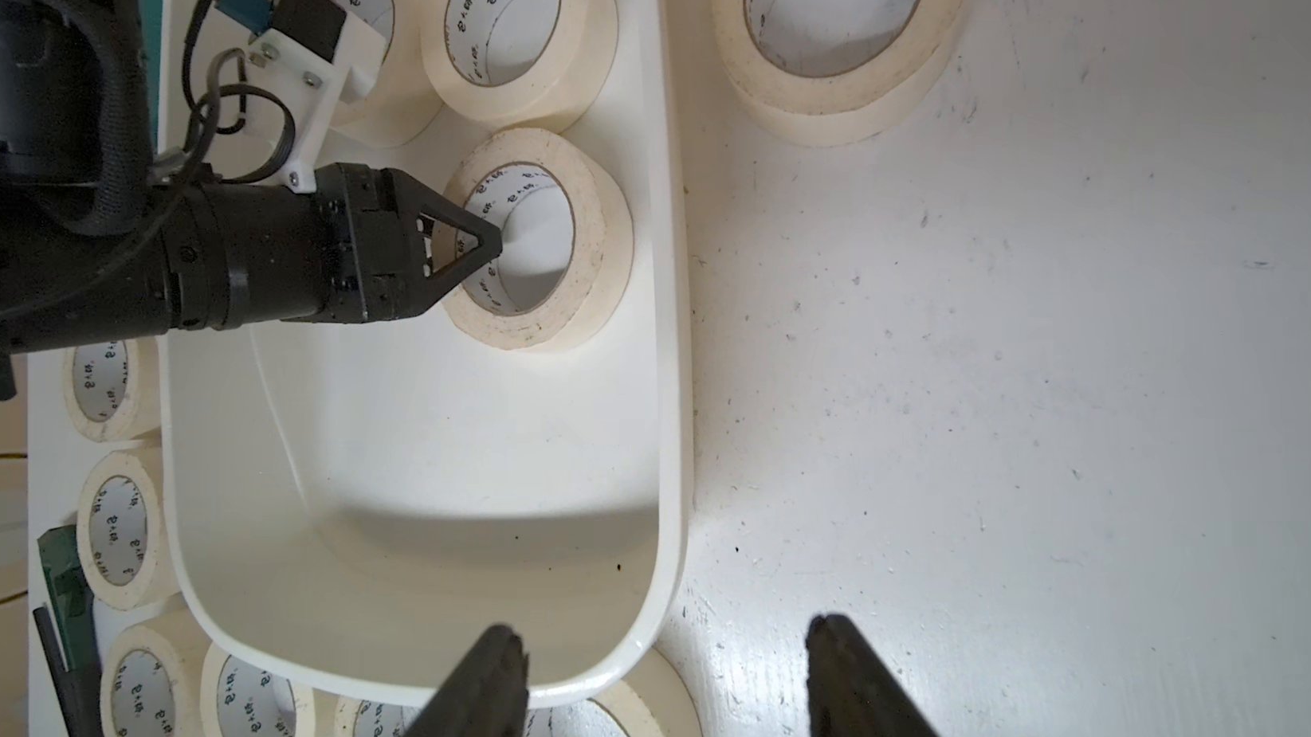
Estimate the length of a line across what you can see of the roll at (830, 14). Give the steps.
Actual size ≈ 11.1 cm
Endpoints: (712, 14), (960, 14)
Size in pixels = 960 - 712 = 248 px
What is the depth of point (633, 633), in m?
0.209
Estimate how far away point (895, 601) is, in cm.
25.9
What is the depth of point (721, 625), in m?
0.288
